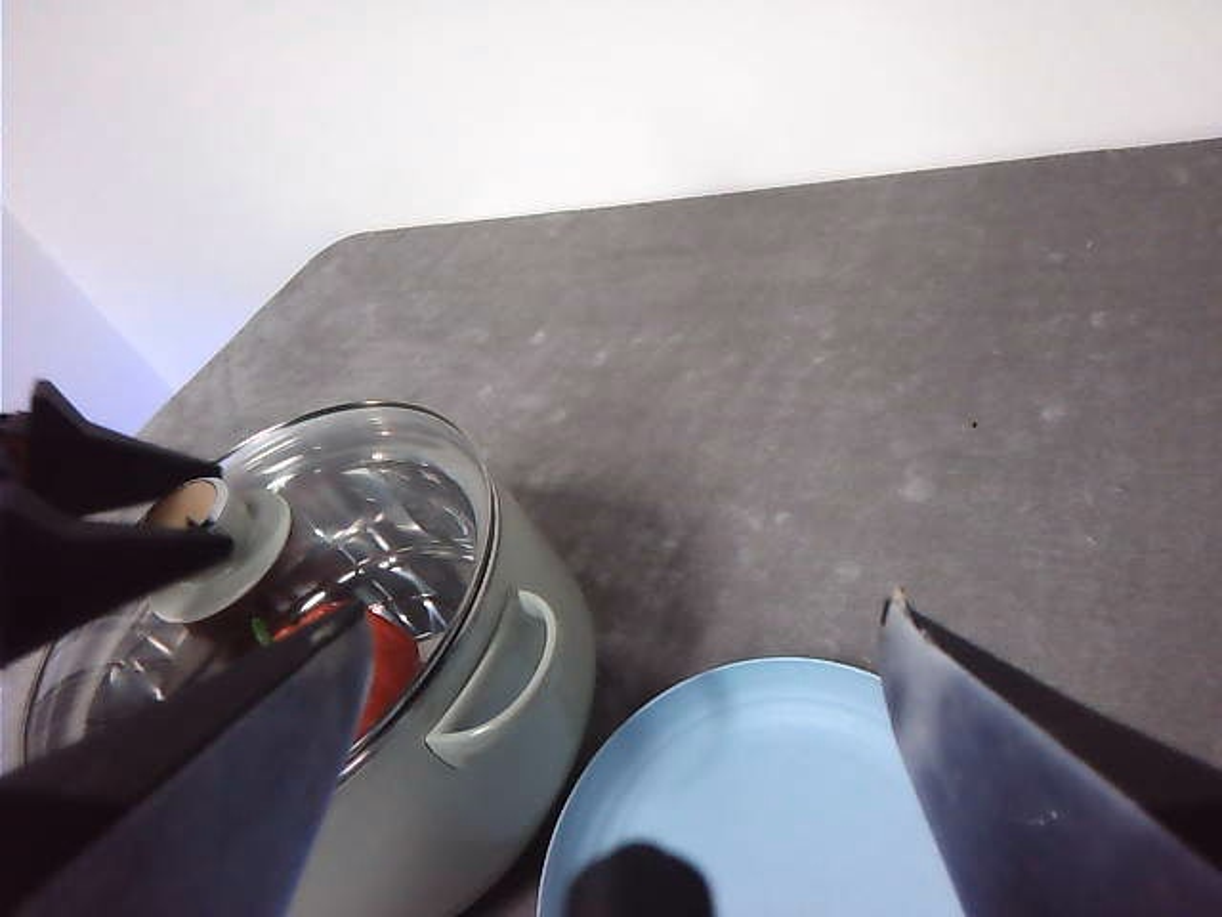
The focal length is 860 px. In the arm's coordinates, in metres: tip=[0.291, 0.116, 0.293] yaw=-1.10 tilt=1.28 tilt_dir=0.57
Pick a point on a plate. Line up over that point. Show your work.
Plate: pixel (764, 803)
Where the gripper would land: below the image
Error right in the image ≈ -0.018 m
Error up in the image ≈ 0.117 m
Image right, in the arm's axes = (cos(yaw), sin(yaw)) = (cos(-1.10), sin(-1.10)) = (0.454, -0.891)
Image up, in the arm's axes = (-sin(yaw), cos(yaw)) = (0.891, 0.454)
Move = error right × image right + error up × image up = -0.018 × (0.454, -0.891) + 0.117 × (0.891, 0.454) = (0.096, 0.069) m
Target = tip + move = (0.291, 0.116) + (0.096, 0.069) = (0.387, 0.185) m
Distance to move = √(0.096² + 0.069²) = 0.118 m
Lined up before moving (within 0.02 m)? 0.118 ≥ 0.02, so no
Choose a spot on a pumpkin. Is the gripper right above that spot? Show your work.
Pumpkin: pixel (388, 669)
Where the gripper would land: below the image
Error right in the image ≈ -0.176 m
Error up in the image ≈ 0.165 m
Image right, in the arm's axes = (cos(yaw), sin(yaw)) = (cos(-1.10), sin(-1.10)) = (0.454, -0.891)
Image up, in the arm's axes = (-sin(yaw), cos(yaw)) = (0.891, 0.454)
Move = error right × image right + error up × image up = -0.176 × (0.454, -0.891) + 0.165 × (0.891, 0.454) = (0.067, 0.232) m
Target = tip + move = (0.291, 0.116) + (0.067, 0.232) = (0.358, 0.348) m
Distance to move = √(0.067² + 0.232²) = 0.241 m
Lined up (within 0.02 m)? 0.241 ≥ 0.02, so no
